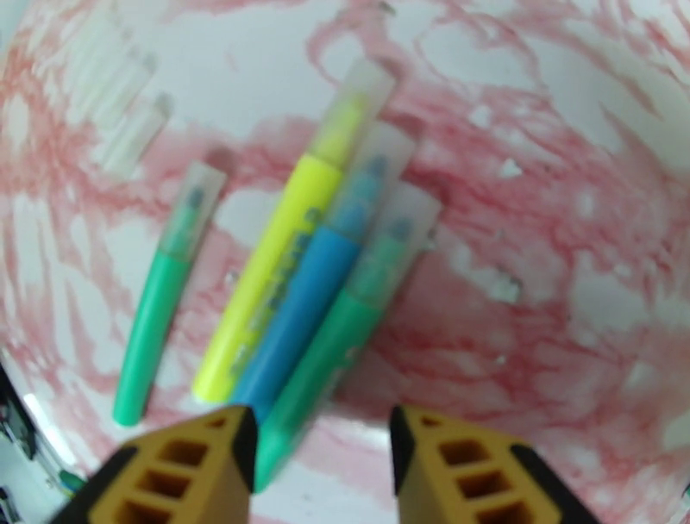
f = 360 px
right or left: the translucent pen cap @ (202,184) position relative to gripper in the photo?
left
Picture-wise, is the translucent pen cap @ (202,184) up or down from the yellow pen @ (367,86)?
down
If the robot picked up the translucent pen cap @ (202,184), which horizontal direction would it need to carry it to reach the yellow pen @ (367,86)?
right
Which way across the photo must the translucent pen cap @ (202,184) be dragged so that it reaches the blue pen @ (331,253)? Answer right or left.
right
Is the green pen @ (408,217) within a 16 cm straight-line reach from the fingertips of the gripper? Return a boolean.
True
